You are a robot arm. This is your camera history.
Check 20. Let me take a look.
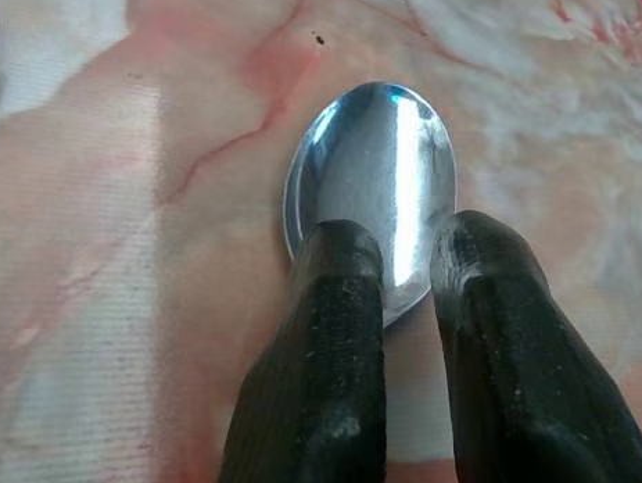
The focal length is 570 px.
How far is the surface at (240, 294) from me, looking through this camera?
11.5 cm

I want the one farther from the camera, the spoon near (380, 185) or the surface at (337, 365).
The spoon near (380, 185)

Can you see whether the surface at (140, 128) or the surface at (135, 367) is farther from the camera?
The surface at (140, 128)

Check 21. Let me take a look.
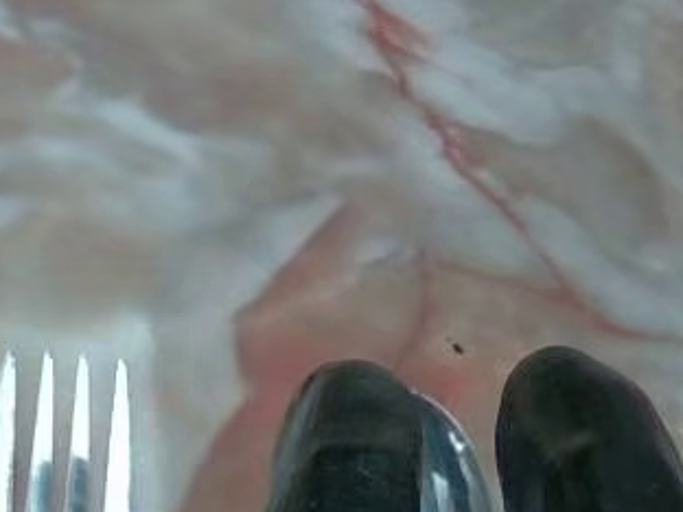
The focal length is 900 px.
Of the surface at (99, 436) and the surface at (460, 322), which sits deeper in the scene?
The surface at (460, 322)

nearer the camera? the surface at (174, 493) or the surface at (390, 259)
The surface at (174, 493)

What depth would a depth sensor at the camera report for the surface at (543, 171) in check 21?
27.2 cm

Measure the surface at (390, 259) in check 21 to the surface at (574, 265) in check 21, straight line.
5.5 cm

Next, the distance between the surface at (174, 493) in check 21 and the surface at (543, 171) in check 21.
16.2 cm

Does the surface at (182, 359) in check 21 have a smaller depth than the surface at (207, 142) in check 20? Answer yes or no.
No

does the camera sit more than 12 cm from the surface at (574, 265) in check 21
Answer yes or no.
Yes

